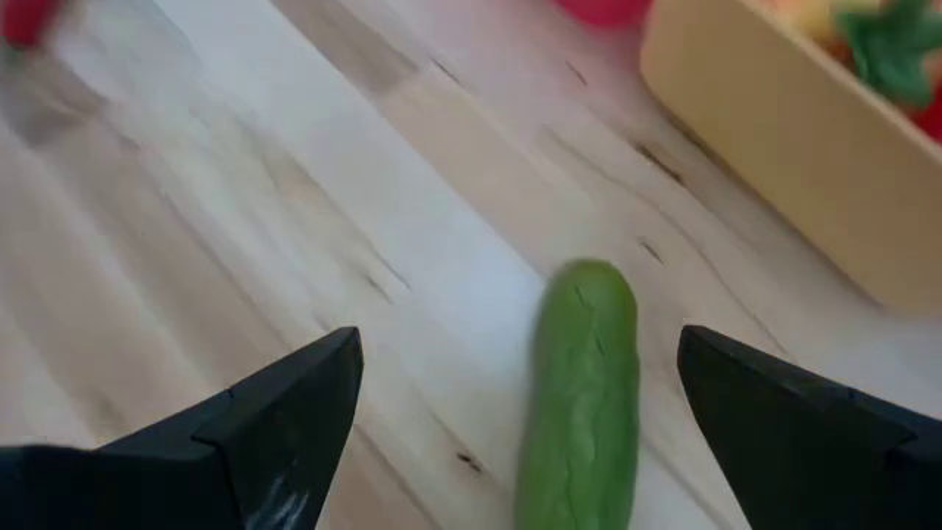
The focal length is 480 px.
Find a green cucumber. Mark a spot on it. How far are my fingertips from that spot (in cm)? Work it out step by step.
Where the fingertips would meet: at (523, 351), depth ≈ 10.9 cm
Green cucumber: at (580, 390), depth ≈ 15.6 cm
Ahead = object depth - fingertip depth = 15.6 - 10.9 = 4.7 cm
Right of the fingertips ≈ 2.3 cm
Down from the fingertips ≈ 2.1 cm
Straight-line distance = sqrt(ahead^2 + right^2 + down^2) = sqrt(4.7^2 + 2.3^2 + 2.1^2) = 5.6 cm
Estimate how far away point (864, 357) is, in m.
0.201
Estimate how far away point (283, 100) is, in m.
0.227
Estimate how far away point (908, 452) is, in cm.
5.6
